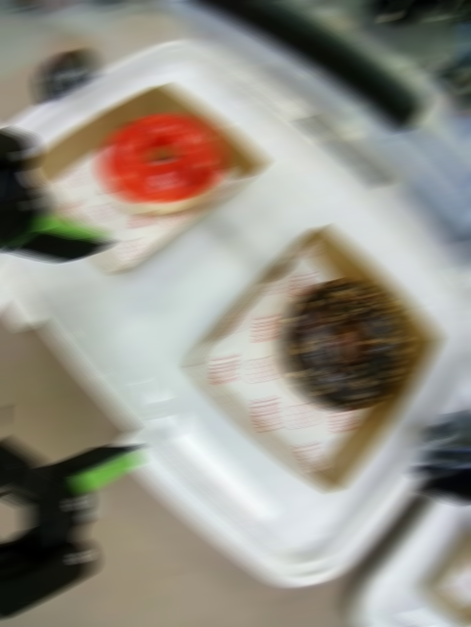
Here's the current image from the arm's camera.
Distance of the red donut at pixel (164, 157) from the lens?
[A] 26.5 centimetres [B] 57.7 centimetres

[A] 26.5 centimetres

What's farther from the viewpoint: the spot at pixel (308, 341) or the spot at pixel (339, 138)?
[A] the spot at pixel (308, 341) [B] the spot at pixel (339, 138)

[B] the spot at pixel (339, 138)

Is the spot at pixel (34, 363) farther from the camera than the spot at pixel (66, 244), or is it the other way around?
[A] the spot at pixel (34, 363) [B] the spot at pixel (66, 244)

[A] the spot at pixel (34, 363)

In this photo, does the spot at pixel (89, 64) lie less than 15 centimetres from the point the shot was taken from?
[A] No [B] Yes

[A] No

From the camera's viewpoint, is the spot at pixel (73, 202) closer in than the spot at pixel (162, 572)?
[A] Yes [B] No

[B] No

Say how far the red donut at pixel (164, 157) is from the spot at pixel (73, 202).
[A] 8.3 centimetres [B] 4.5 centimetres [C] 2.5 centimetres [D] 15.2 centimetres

[A] 8.3 centimetres

